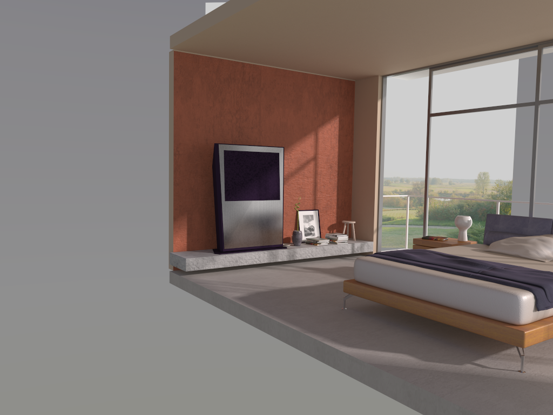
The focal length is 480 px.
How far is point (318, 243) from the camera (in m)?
8.029
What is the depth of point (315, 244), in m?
8.013
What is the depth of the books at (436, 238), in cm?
665.6
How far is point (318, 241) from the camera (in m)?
8.014
